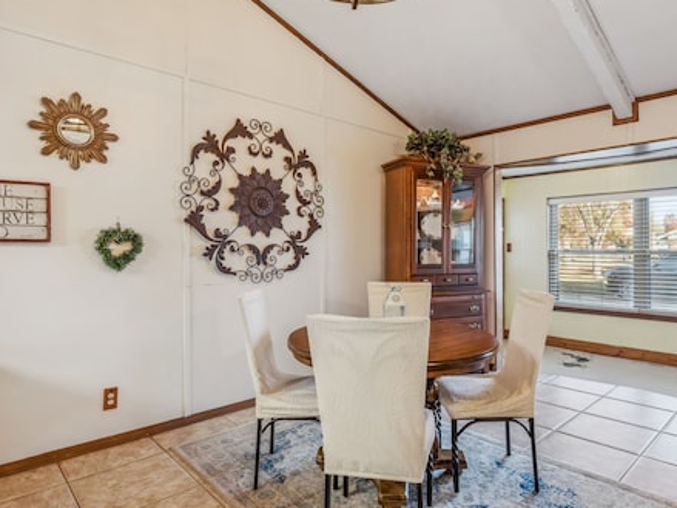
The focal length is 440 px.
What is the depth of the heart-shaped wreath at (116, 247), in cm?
255.1
